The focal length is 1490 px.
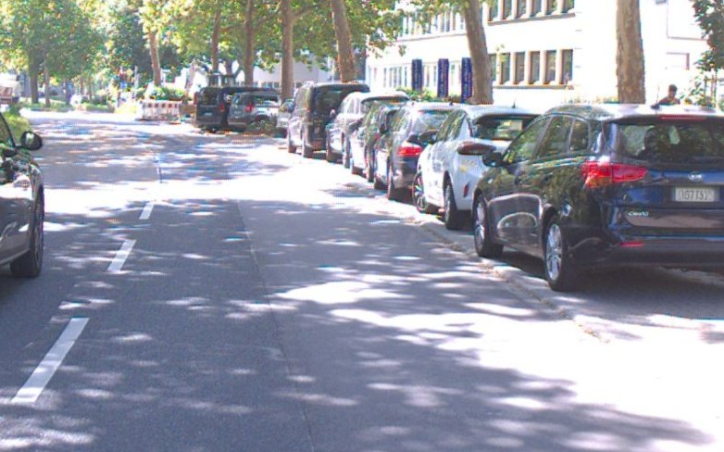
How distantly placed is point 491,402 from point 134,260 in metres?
7.24

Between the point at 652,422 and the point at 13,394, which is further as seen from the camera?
the point at 13,394

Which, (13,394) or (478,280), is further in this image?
(478,280)

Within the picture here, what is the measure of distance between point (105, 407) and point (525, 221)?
667 centimetres

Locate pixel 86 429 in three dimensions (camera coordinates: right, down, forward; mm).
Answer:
(-1245, 874, 6806)

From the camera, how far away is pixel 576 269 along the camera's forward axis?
479 inches

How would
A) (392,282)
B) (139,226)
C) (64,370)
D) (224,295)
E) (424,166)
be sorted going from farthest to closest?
(424,166) → (139,226) → (392,282) → (224,295) → (64,370)

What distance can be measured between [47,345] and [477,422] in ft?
10.5

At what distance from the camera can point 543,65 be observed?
64.4m

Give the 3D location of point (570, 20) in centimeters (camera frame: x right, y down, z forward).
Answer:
(863, -807, 6157)

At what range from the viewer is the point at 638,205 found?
463 inches

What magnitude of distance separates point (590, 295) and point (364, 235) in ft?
18.1

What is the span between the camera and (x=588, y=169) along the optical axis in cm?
1191

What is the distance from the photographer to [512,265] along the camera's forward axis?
539 inches

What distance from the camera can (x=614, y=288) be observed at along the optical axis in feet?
39.9

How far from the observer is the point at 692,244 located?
11.7 metres

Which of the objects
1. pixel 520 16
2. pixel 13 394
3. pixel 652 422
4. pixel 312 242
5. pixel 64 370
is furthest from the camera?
pixel 520 16

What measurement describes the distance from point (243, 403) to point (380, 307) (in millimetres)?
3628

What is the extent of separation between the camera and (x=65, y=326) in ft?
32.3

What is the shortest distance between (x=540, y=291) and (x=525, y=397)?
4467 millimetres

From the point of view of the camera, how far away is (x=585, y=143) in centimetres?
1215

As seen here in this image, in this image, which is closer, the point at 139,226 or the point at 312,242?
the point at 312,242

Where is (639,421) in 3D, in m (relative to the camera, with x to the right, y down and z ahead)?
(1.29, 0.87, 7.12)
